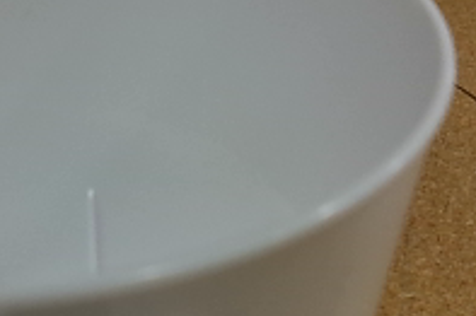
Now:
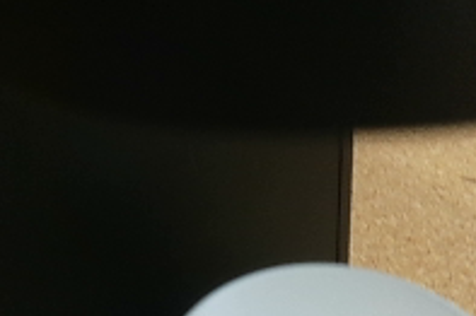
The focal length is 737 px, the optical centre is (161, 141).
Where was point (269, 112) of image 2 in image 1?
moved
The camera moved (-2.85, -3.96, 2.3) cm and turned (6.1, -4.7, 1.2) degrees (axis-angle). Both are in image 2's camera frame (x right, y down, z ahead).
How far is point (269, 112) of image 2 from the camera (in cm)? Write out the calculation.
Same point in image 1: it moved, so can't triangulate
Depth by eye ≈ 6.8 cm
